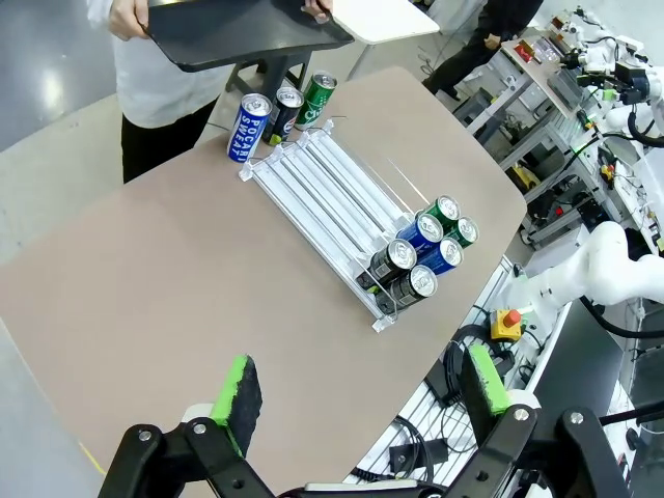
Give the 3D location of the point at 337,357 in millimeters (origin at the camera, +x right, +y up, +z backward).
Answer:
(10, -170, -601)

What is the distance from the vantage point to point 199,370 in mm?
506

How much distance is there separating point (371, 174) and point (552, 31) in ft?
10.027

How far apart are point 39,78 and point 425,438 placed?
2380 mm

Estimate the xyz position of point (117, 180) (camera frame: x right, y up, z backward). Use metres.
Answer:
(-0.945, 0.324, -1.459)

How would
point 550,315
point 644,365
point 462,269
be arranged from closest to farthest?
point 462,269, point 550,315, point 644,365

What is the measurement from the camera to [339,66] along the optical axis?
2.432 meters

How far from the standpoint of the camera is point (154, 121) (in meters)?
0.849

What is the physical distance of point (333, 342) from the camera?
61.0cm

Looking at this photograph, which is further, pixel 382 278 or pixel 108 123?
pixel 108 123

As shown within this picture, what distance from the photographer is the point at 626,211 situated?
1.647m

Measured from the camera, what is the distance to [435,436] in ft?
2.525

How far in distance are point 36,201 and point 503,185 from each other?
1.782 meters

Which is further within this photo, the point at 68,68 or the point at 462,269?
the point at 68,68

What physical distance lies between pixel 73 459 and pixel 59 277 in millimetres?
897

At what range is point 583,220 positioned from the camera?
2110mm

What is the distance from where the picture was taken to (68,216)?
4.268ft
